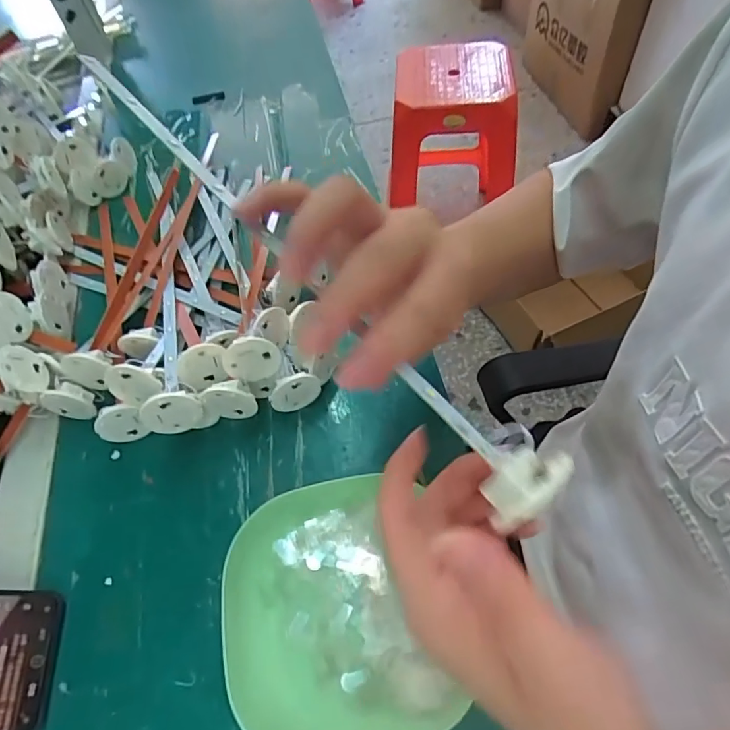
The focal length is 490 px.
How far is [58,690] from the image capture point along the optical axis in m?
0.286

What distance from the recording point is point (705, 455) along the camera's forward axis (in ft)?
0.740

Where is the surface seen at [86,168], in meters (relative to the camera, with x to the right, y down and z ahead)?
(-0.280, -0.198, 0.503)

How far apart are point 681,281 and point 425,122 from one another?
0.953 m

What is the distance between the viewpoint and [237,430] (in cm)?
37.3

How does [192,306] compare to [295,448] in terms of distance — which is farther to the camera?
[192,306]

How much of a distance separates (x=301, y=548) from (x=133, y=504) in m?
0.125

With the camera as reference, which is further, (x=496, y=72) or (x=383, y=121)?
(x=383, y=121)

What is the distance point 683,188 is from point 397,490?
213mm

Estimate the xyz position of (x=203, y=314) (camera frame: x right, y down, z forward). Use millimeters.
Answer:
(-135, -42, 413)

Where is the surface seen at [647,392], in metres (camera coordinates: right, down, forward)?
(0.153, 0.015, 0.265)

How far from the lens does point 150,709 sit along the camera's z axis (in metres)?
0.279

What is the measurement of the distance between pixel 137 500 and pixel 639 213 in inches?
15.15

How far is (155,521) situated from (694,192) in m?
0.372

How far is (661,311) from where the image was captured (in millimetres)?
252

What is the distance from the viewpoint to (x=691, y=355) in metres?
0.231

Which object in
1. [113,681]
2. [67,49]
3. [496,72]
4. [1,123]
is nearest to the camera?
[113,681]

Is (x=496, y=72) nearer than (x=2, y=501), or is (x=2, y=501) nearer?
(x=2, y=501)

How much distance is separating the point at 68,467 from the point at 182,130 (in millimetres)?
422

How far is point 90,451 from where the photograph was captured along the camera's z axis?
1.216 feet

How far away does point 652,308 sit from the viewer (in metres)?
0.261

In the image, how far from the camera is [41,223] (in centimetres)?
46.3

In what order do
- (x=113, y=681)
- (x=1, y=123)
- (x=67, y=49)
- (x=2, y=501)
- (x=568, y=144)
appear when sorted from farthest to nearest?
(x=568, y=144) → (x=67, y=49) → (x=1, y=123) → (x=2, y=501) → (x=113, y=681)
